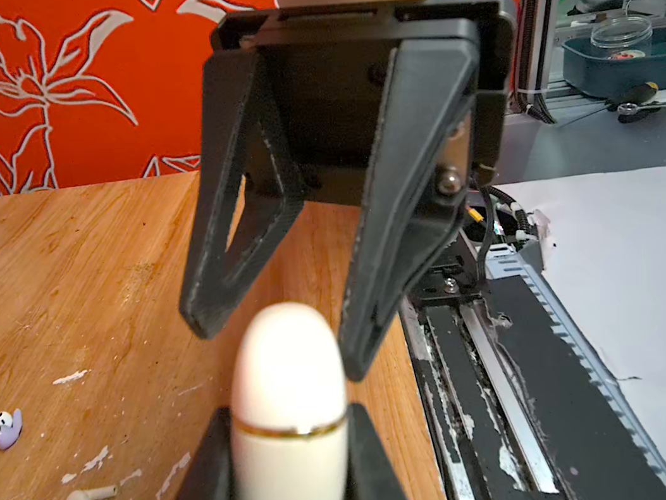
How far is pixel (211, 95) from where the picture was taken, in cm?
12.3 centimetres.
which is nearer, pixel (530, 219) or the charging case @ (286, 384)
The charging case @ (286, 384).
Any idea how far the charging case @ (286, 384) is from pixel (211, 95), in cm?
8.5 centimetres.
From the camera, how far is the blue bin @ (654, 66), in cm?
69.5 centimetres.
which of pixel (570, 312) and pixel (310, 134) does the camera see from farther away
Pixel (570, 312).
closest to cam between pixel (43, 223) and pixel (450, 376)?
Pixel (450, 376).
